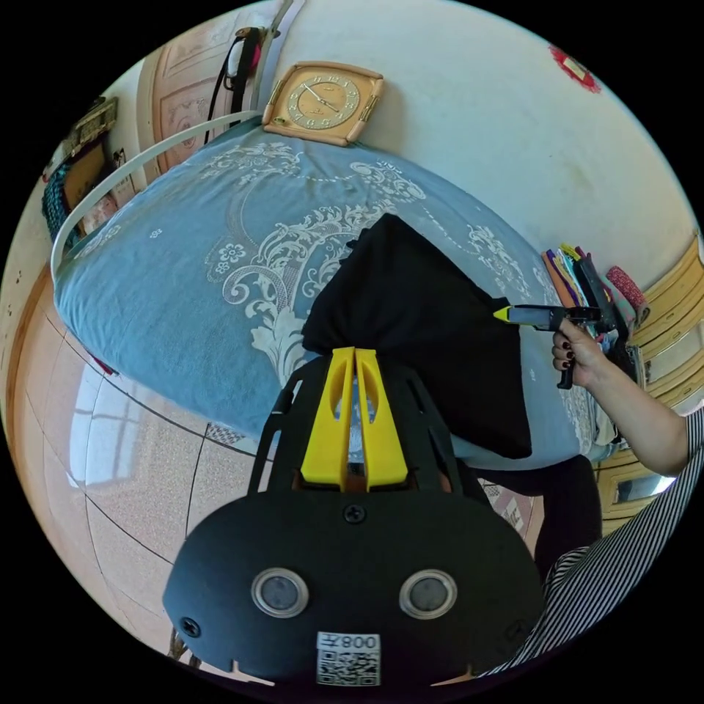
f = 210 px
> what is distance of the blue bedspread at (182, 293) to the camera
[mm] A rough figure will do. Answer in JSON.
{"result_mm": 266}
> At what distance from the camera does pixel (394, 178) appear (mm)? A rough figure will do. Answer in JSON.
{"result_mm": 630}
> What's the camera's distance to pixel (292, 259) (mm)? A rough figure will do. Answer in JSON.
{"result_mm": 352}
> Say the depth of pixel (356, 529). [mm] A rough figure will do. Answer in JSON.
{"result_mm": 44}
